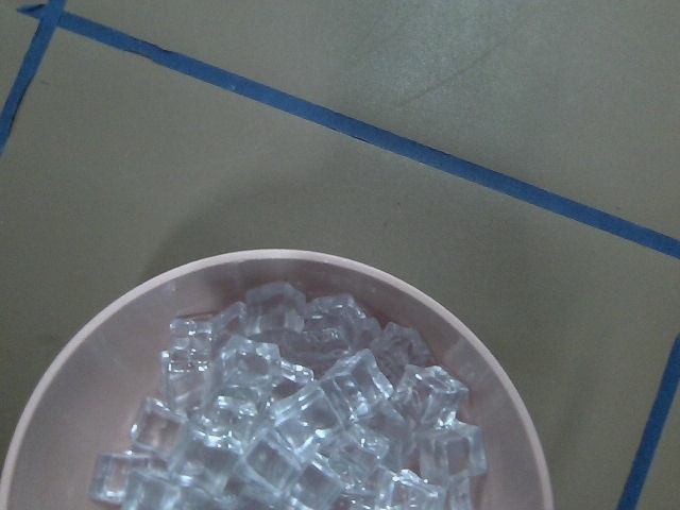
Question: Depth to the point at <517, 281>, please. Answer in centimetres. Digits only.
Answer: 28.0

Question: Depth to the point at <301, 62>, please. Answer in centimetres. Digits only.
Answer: 28.3

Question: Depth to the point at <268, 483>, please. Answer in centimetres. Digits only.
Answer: 21.5

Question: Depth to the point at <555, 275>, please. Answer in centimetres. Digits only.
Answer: 28.0

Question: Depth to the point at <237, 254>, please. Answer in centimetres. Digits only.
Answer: 18.2

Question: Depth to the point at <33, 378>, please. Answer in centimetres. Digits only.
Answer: 27.5

